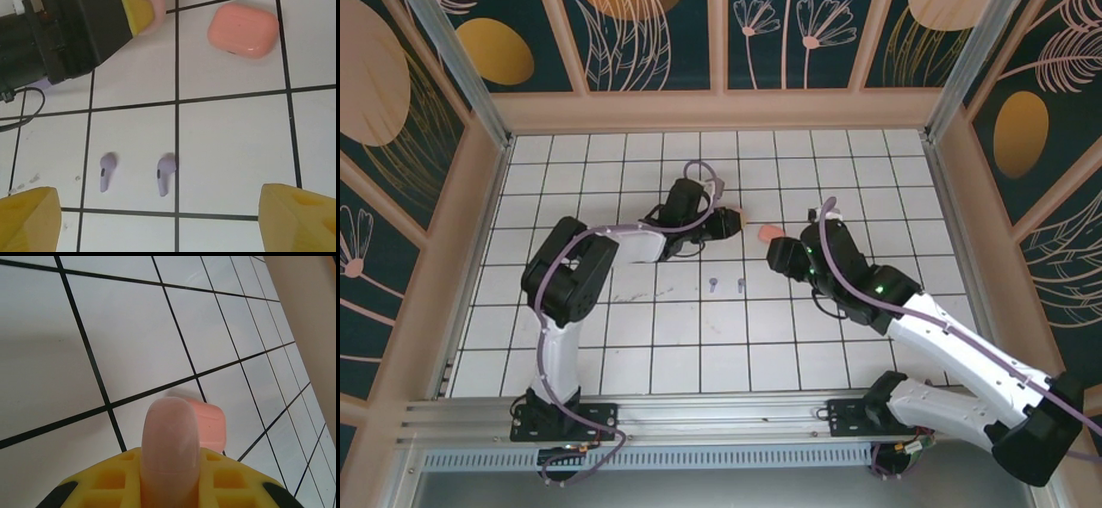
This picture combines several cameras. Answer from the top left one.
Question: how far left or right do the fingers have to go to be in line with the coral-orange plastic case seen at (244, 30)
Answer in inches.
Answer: 3.1 to the right

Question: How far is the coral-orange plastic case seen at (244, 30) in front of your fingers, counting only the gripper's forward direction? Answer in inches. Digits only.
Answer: 8.4

